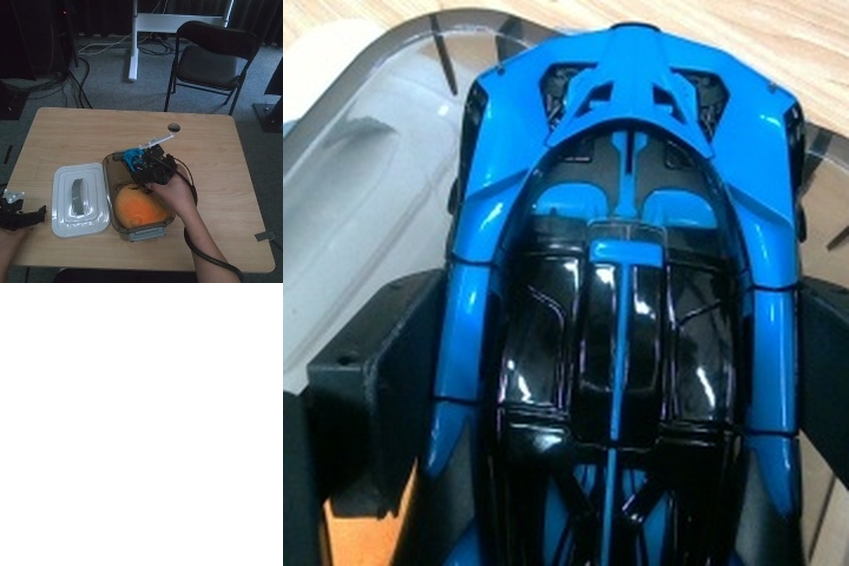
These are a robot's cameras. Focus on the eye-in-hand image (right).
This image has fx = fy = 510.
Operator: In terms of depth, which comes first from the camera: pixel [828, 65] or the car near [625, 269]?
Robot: Weighing pixel [828, 65] against the car near [625, 269] for camera distance, the nearer is the car near [625, 269].
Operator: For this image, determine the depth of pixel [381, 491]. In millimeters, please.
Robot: From where the picture was taken, pixel [381, 491] is about 67 mm away.
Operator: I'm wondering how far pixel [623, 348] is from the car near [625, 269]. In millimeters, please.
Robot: Pixel [623, 348] lies at a distance from the car near [625, 269] of about 13 mm.
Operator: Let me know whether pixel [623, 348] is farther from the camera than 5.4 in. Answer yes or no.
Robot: no
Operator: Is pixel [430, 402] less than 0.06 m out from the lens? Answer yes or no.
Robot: no
